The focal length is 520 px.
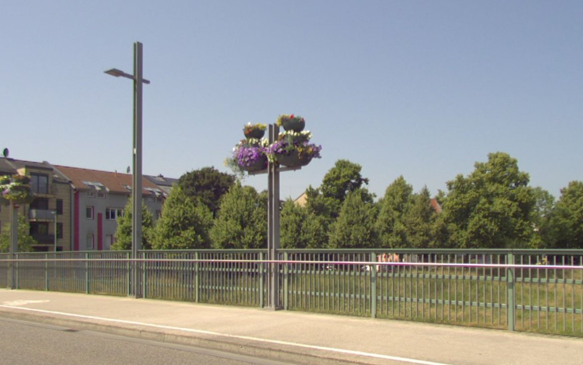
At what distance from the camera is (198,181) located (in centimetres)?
6167

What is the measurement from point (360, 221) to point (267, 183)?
4608 cm

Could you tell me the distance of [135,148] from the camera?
1445cm

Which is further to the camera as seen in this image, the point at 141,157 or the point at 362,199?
the point at 362,199

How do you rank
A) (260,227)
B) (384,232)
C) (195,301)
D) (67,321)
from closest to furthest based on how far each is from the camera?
1. (67,321)
2. (195,301)
3. (260,227)
4. (384,232)

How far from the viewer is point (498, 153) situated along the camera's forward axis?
76789 millimetres

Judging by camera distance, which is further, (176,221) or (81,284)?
(176,221)

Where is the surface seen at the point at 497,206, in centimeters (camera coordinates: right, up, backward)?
(2687, -307, -6822)

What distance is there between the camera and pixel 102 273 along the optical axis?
15.1 m

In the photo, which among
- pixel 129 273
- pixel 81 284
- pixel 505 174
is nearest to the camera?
pixel 129 273

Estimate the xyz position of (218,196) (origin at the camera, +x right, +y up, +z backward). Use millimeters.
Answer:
(-8698, -1635, -61780)

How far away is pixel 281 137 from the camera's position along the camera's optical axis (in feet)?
36.2

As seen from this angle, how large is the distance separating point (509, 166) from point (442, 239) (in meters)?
16.6

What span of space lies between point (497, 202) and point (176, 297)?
62647mm

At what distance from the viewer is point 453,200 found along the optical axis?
224ft

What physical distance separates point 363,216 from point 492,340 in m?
23.7

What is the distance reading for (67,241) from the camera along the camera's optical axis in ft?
195

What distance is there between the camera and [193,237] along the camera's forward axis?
43560mm

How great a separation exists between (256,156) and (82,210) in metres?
55.4

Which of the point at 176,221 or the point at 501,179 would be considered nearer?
the point at 176,221

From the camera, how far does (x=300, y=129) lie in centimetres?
1110

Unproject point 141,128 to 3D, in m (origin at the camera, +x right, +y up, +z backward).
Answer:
(-4.21, 1.46, -14.62)

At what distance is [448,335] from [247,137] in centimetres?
3694
